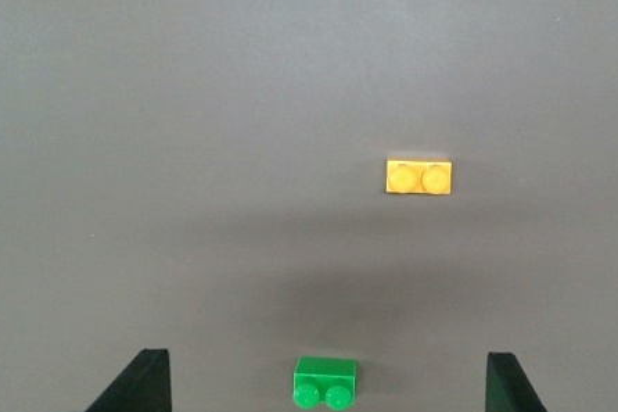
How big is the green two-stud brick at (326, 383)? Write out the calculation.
Real size ~ 6.3 cm
Endpoints: (293, 381), (356, 385)
Size in the image = sqrt((356 - 293)**2 + (385 - 381)**2) = 63 px
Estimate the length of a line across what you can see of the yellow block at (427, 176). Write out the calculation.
Real size ~ 6.1 cm
Endpoints: (387, 176), (451, 176)
Size in the image = 451 - 387 = 64 px
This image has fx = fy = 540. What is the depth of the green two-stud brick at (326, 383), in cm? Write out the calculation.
Distance = focal length * real size / size in the image = 540 * 6.3 / 63 = 54.0 cm
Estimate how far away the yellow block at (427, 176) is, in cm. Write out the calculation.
Distance = focal length * real size / size in the image = 540 * 6.1 / 64 = 51.5 cm
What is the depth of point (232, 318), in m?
0.58
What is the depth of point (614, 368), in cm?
57.9
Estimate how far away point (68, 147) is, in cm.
55.6
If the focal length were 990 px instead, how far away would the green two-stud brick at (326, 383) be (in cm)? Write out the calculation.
Distance = focal length * real size / size in the image = 990 * 6.3 / 63 = 99.0 cm
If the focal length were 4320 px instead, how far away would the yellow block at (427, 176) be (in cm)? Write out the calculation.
Distance = focal length * real size / size in the image = 4320 * 6.1 / 64 = 411.8 cm
